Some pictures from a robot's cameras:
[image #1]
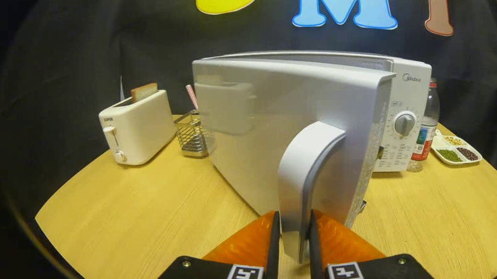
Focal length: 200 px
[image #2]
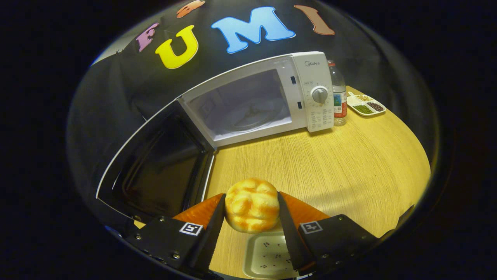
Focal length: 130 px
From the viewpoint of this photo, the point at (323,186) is 0.21m away.
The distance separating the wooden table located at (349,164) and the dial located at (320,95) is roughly 0.19m.
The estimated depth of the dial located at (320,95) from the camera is 0.23m.
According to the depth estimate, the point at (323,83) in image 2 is 0.21m from the camera.
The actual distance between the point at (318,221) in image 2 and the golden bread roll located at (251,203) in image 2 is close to 0.07m.
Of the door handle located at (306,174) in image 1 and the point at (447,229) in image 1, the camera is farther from the point at (447,229) in image 1.
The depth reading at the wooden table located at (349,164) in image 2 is 0.22m.
